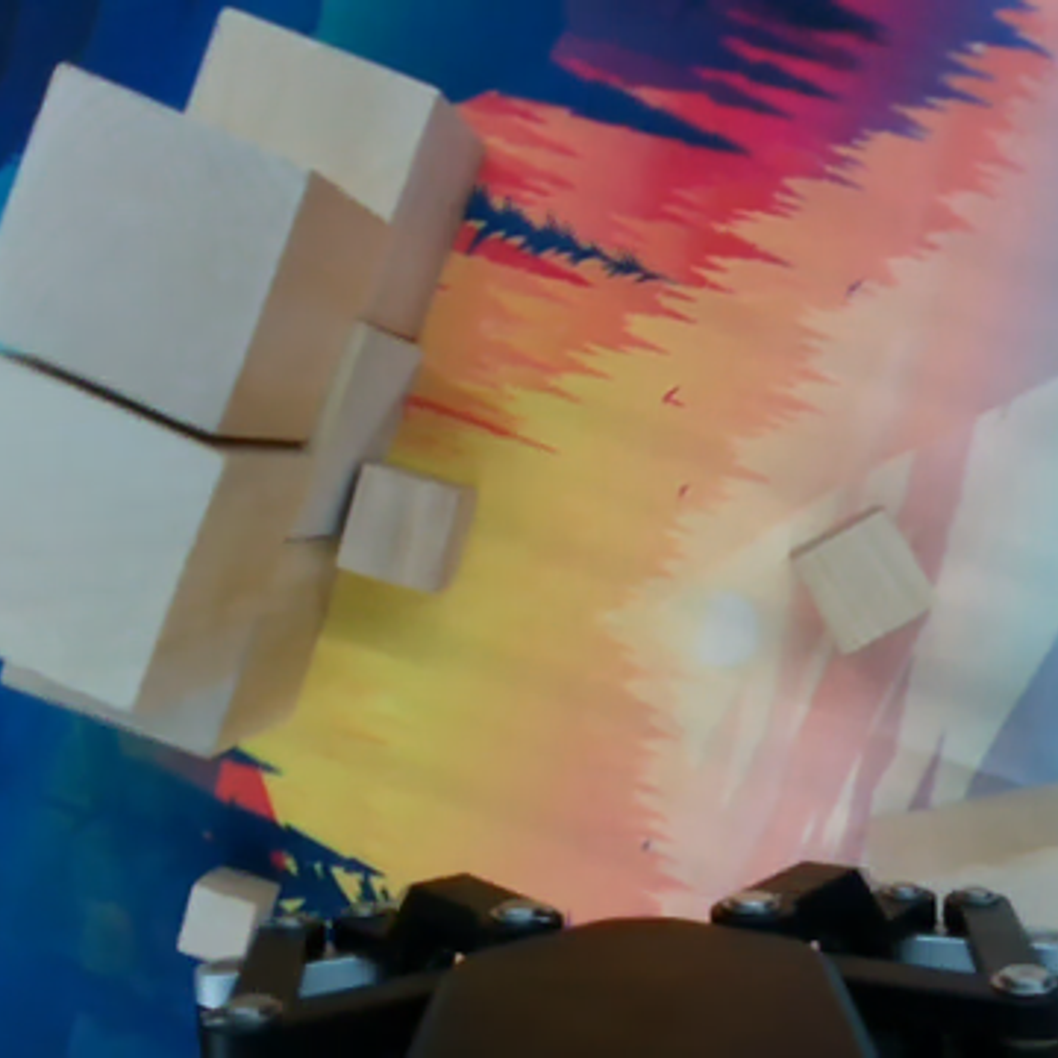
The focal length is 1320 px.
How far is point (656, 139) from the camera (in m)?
0.387
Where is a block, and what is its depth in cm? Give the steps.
Pixel: (180, 265)
Opposite edges: (9, 194), (346, 340)
Size in pixels = √((346 - 9)² + (340 - 194)²) = 367 px
True size ≈ 7.9 cm
Distance from the camera = focal length · true size / size in pixels = 1320 · 7.9 / 367 = 28.4 cm
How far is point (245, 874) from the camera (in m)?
0.410
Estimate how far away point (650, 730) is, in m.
0.399
